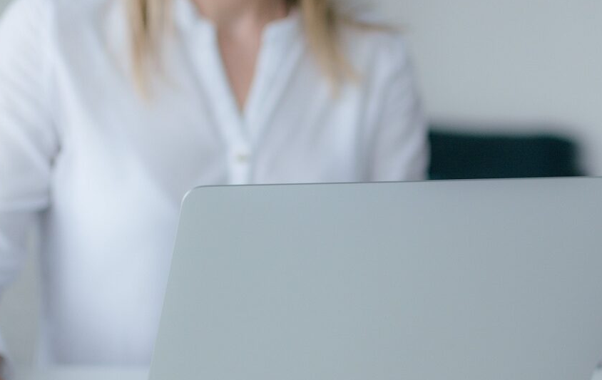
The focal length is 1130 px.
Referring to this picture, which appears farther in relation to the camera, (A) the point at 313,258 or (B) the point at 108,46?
(B) the point at 108,46

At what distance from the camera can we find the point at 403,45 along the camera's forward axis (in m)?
1.68

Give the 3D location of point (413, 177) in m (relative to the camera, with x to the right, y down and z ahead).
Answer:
(0.16, -0.02, 1.67)

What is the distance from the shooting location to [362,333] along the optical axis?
764 mm

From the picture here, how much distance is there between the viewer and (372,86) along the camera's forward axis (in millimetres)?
1621

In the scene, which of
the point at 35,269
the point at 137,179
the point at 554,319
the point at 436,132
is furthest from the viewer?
the point at 35,269

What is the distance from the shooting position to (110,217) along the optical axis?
144 centimetres

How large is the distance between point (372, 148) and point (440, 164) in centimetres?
150

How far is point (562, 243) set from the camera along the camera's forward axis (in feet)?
2.68

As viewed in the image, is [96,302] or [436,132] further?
[436,132]

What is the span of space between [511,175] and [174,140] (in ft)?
5.27

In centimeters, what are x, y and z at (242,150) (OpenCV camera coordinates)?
(-8, -5, 148)

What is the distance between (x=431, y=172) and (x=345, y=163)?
1.64 m

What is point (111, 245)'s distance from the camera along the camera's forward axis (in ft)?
4.77

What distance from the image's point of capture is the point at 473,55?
3204mm

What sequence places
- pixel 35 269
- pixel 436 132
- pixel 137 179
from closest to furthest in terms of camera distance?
pixel 137 179 → pixel 436 132 → pixel 35 269

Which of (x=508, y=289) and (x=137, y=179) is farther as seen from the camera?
(x=137, y=179)

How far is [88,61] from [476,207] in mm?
799

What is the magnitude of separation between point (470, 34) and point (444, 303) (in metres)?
2.50

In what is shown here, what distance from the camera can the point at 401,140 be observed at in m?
1.66

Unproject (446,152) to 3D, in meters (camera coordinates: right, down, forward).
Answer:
(0.40, -0.10, 3.12)

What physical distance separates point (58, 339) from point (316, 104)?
480 millimetres

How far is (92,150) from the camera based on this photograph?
1431 mm
